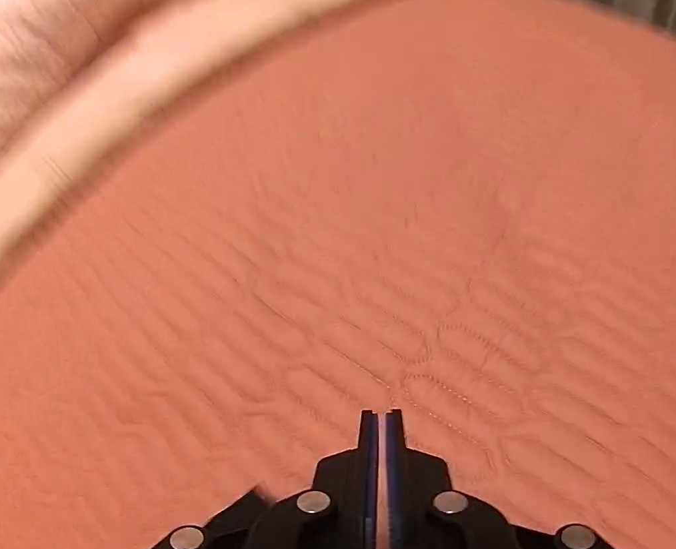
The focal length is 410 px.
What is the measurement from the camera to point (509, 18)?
1.843 ft

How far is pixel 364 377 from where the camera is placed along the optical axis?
247 millimetres

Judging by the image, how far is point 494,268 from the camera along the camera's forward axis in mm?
277

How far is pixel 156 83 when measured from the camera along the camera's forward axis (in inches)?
18.96

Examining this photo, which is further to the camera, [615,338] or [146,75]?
[146,75]

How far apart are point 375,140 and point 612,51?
46.3 centimetres

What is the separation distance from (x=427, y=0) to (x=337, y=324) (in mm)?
680

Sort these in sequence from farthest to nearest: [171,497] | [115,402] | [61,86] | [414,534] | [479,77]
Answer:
[61,86] > [479,77] > [115,402] > [171,497] > [414,534]

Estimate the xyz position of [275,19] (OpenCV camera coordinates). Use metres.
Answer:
(-0.104, -0.389, 0.537)

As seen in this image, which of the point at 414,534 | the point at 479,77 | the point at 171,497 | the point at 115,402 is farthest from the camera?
the point at 479,77

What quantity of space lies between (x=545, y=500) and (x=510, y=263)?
0.541 feet

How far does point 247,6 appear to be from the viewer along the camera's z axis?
0.600 m

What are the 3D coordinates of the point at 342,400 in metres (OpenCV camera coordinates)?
(0.002, 0.076, 0.241)

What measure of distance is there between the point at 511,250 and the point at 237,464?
239mm

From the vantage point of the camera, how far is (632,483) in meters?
0.173

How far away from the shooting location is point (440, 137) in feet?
1.221

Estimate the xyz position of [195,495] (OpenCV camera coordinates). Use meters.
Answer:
(-0.092, 0.134, 0.220)

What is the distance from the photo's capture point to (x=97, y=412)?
0.868 ft

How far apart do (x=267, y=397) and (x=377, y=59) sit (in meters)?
0.446

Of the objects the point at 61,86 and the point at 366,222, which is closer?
the point at 366,222

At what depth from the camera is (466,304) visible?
264 mm

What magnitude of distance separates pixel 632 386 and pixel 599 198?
0.562 feet

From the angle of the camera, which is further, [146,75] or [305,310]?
[146,75]
